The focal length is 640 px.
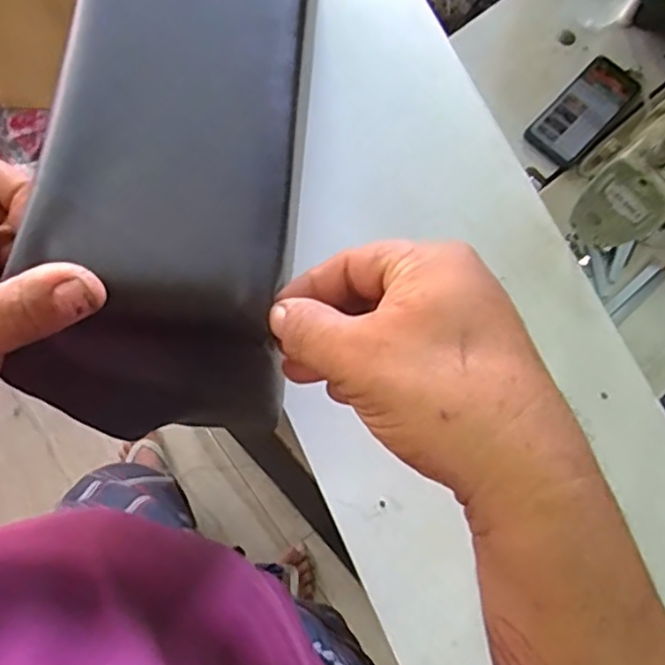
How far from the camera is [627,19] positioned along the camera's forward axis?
2.891ft

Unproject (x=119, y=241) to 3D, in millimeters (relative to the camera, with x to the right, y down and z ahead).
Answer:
(-94, -40, 283)

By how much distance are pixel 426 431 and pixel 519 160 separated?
0.689 meters

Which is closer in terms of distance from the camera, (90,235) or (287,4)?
(90,235)

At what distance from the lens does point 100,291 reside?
26.1 cm

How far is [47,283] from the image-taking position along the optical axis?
25.8 cm

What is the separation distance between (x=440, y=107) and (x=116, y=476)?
624mm

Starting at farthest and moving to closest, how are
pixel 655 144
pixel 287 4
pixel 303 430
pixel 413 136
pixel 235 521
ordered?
pixel 235 521 → pixel 413 136 → pixel 303 430 → pixel 655 144 → pixel 287 4

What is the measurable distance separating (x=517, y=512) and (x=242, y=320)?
5.58 inches

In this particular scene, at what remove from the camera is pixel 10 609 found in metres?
0.292

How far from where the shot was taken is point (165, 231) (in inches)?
11.27

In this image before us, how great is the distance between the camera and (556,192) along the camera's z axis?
0.830 metres

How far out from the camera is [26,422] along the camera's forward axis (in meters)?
1.463

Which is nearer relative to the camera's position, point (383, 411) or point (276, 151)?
point (383, 411)

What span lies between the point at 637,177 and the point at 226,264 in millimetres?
479

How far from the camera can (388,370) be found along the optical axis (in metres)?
0.231

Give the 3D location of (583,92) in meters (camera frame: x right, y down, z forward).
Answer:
(0.332, -0.318, 0.852)

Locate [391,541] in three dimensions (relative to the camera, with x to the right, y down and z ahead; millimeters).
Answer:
(64, 228, 699)

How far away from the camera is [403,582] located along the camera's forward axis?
0.691 m

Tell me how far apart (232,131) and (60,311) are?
0.114m

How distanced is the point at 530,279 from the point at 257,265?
0.576 meters

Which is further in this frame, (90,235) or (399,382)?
(90,235)

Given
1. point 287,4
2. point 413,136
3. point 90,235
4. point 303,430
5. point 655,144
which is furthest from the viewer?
point 413,136
